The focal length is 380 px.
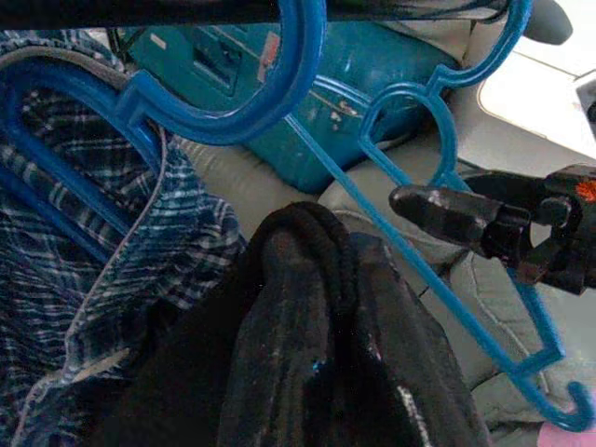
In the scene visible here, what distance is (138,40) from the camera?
714 mm

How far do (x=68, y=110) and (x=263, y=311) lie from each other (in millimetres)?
132

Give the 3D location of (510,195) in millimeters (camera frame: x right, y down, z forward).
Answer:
(126, -16, 226)

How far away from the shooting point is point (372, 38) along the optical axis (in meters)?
0.570

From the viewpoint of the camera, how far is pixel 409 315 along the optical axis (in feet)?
0.215

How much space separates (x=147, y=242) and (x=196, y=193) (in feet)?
0.087

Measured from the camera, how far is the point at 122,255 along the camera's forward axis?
5.57 inches

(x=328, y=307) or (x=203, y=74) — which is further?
(x=203, y=74)

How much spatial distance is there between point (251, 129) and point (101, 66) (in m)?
0.063

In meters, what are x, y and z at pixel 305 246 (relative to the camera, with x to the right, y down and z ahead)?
(0.001, 0.005, 0.087)

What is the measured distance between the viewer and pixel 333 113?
550 mm

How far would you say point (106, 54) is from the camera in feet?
0.427

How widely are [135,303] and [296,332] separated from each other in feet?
0.409

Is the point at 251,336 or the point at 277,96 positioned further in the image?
the point at 277,96

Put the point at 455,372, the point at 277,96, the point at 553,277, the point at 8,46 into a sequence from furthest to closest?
the point at 553,277
the point at 8,46
the point at 277,96
the point at 455,372

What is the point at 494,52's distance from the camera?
21.0cm

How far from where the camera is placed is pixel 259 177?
665 mm
